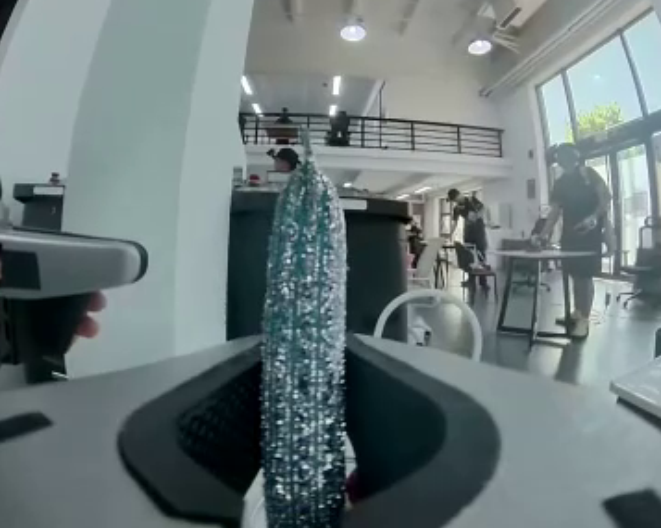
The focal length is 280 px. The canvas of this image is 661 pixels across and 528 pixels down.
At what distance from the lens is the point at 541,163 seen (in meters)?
4.753

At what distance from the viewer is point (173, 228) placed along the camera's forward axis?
343 mm

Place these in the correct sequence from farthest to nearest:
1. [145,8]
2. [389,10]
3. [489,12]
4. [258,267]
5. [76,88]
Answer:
[389,10] > [489,12] > [76,88] > [258,267] > [145,8]

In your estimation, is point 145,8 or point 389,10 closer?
point 145,8

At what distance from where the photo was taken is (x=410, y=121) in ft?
18.171

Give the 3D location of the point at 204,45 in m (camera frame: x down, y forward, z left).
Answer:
(-0.319, 0.307, 0.192)

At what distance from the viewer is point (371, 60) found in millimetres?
4858

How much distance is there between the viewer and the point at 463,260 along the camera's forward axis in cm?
376.1

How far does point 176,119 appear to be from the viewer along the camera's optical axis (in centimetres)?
31.6

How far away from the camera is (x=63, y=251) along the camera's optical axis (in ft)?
0.325

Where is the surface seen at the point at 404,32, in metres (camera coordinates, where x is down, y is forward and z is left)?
(-4.750, 4.439, -1.665)

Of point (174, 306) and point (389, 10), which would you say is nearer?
point (174, 306)

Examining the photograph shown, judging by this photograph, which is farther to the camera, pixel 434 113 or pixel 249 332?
pixel 434 113

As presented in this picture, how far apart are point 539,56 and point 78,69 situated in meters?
6.856

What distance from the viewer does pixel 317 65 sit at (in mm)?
4832

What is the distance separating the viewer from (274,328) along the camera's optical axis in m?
0.085

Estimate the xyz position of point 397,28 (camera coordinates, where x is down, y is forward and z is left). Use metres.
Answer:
(-4.818, 4.403, -1.502)

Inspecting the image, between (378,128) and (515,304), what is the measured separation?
4.453m

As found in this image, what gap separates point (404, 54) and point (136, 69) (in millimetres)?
6492

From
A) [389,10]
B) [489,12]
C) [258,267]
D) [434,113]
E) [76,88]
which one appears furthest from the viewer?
[434,113]

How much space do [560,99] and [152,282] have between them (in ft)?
22.461

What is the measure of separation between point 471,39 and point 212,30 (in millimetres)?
6446

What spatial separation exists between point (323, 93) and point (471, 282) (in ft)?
15.957
